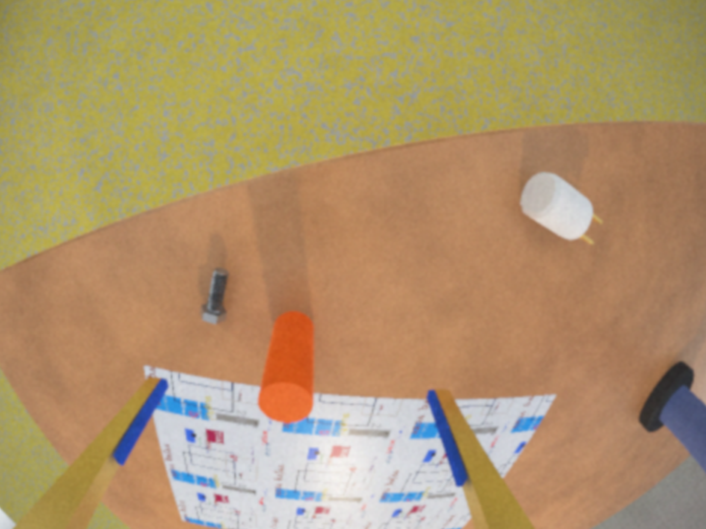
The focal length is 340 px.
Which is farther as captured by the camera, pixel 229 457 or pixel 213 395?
pixel 229 457

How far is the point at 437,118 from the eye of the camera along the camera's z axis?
836 millimetres

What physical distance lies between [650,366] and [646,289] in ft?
0.355

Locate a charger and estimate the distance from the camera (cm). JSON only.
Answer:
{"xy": [558, 206], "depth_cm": 13.6}

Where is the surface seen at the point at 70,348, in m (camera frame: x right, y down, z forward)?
(-0.190, 0.058, 0.165)

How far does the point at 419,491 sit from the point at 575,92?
1.177m

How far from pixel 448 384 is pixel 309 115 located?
776mm

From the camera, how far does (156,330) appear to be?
0.167 meters

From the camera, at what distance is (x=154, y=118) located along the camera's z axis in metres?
0.746

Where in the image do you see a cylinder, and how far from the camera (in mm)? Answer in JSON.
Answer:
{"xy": [289, 369], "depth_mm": 124}

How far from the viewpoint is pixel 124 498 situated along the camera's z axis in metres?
0.223

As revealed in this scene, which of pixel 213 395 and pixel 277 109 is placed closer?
pixel 213 395

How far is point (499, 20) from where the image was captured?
75.1cm

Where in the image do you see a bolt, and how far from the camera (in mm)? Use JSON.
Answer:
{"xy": [215, 306], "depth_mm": 156}

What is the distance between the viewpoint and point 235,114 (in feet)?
2.546

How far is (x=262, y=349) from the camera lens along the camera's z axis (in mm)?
177

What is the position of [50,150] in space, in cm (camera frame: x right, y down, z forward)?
(-95.1, -37.2, 71.1)

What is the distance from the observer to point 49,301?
0.153 meters

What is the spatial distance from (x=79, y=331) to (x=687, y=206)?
471 millimetres

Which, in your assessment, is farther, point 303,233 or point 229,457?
point 229,457
